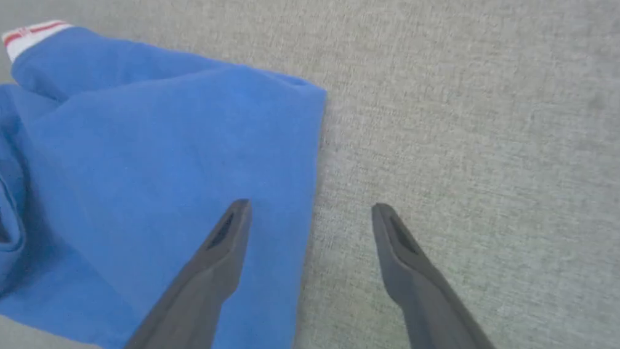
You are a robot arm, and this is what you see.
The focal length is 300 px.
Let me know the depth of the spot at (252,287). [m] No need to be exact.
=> 0.13 m.
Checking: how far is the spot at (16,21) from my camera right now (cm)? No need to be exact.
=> 26 cm.
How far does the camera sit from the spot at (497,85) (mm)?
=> 135 mm.
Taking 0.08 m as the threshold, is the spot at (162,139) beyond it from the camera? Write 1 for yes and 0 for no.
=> 1
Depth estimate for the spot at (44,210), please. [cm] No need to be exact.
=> 16 cm.
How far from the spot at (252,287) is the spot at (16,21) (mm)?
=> 329 mm.
